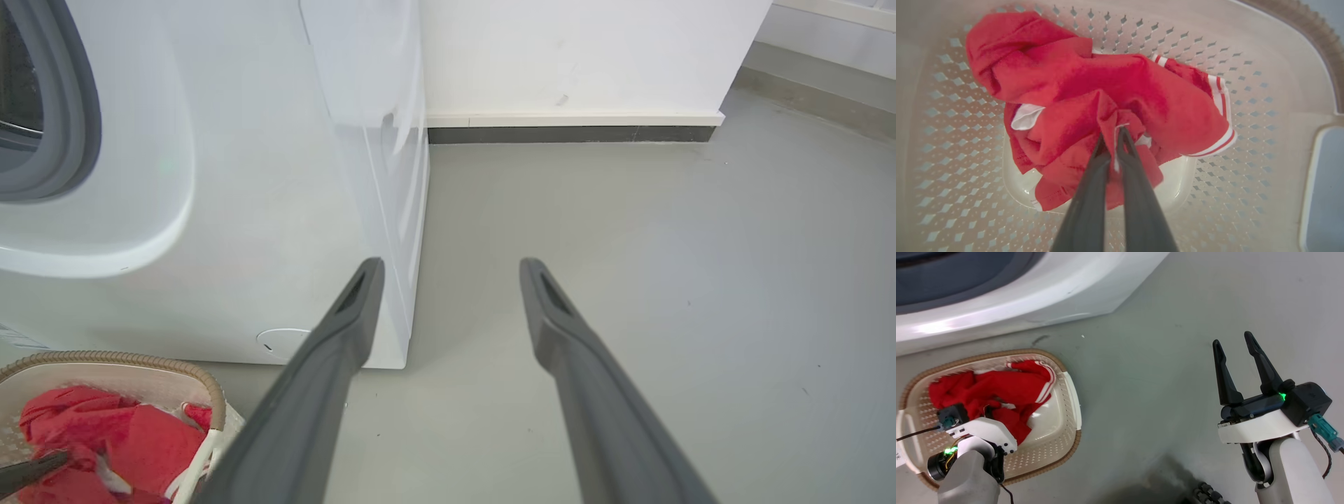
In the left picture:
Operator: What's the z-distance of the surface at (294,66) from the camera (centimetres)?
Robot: 17.1 centimetres
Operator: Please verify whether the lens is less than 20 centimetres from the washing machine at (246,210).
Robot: no
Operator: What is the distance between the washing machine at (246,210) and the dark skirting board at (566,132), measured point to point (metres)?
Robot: 0.759 metres
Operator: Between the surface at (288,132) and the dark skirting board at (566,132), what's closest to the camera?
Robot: the surface at (288,132)
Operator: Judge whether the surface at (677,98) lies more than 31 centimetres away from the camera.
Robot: yes
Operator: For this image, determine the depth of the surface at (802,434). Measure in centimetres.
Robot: 40.3 centimetres
